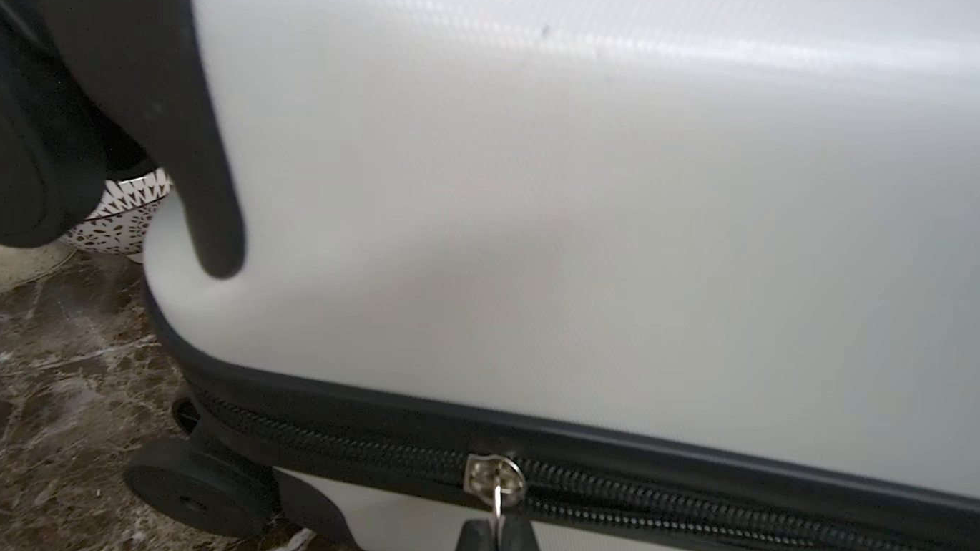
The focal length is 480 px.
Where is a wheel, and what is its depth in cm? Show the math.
Location: (197, 487)
Endpoints: (130, 458), (270, 518)
Size in pixels = sqrt((270 - 130)^2 + (518 - 458)^2) = 152 px
Physical size: about 5.4 cm
Depth = focal length * physical size / size in pixels = 480 * 5.4 / 152 = 17.1 cm
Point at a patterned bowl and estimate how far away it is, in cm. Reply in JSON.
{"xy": [111, 230], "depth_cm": 28.9}
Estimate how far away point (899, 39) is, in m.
0.06
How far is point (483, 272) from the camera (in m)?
0.08
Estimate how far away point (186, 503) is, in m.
0.19
